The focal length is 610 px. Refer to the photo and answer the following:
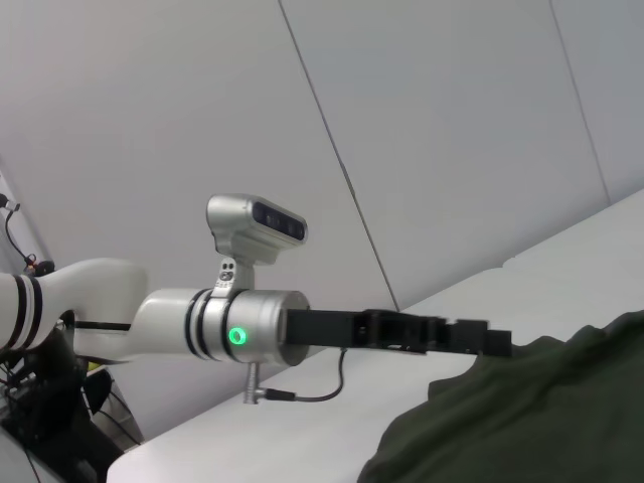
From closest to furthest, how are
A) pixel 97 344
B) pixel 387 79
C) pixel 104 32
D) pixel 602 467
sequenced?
1. pixel 602 467
2. pixel 97 344
3. pixel 104 32
4. pixel 387 79

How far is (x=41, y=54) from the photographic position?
728 millimetres

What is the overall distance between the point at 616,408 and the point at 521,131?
52.8 centimetres

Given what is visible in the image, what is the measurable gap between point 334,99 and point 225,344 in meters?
0.468

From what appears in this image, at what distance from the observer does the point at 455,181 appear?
890 mm

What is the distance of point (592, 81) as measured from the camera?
0.915m

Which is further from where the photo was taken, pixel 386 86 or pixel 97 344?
pixel 386 86

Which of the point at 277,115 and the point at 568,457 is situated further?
the point at 277,115

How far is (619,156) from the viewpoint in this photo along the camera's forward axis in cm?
95.0

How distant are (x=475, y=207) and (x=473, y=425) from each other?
1.484 ft

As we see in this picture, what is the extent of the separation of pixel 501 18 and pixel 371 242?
36.2 cm

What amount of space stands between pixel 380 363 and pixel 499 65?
46.0cm

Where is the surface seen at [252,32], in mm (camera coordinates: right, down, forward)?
(-97, -270, 783)

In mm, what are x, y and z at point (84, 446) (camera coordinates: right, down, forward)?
(-637, 529, 1606)

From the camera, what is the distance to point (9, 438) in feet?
5.067

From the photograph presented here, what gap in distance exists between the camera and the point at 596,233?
0.854 meters

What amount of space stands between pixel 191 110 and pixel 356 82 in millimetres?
223

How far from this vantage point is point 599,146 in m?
0.938

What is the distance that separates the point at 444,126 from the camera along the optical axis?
870 millimetres

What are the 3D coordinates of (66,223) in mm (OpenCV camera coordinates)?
(-326, -25, 767)

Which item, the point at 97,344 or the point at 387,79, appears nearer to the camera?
the point at 97,344

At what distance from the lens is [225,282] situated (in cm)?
47.3

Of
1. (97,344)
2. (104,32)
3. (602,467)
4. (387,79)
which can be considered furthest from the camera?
(387,79)
